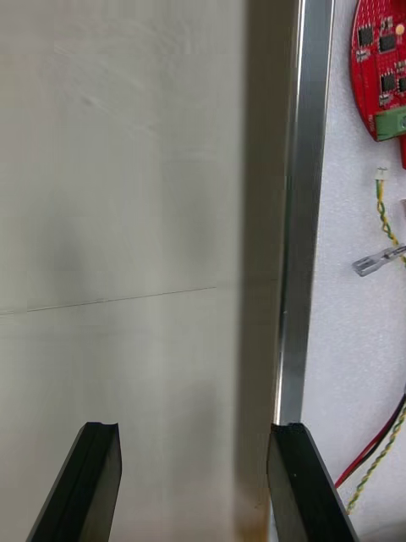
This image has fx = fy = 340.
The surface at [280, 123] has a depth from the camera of 14.1 cm.
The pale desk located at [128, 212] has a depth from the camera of 13.7 cm.
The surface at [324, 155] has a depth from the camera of 14.8 cm.
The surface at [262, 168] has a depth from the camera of 14.4 cm.
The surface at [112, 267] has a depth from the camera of 14.2 cm.
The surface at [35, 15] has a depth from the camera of 11.4 cm.
